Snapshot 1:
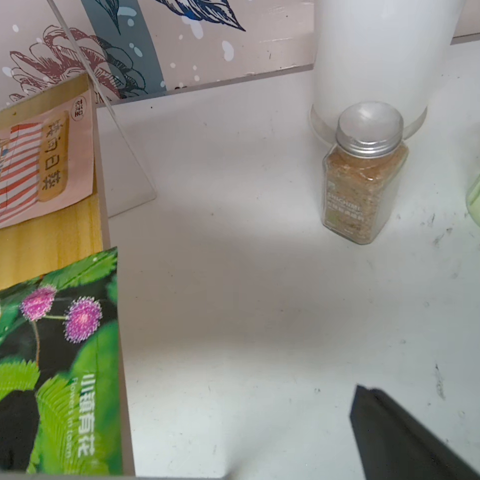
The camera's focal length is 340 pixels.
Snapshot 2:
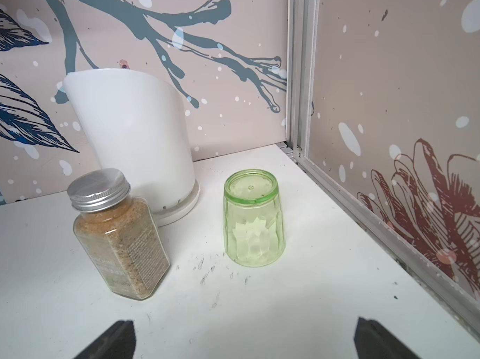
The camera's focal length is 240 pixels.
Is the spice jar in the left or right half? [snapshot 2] left
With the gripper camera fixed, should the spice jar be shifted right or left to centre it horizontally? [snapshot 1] left
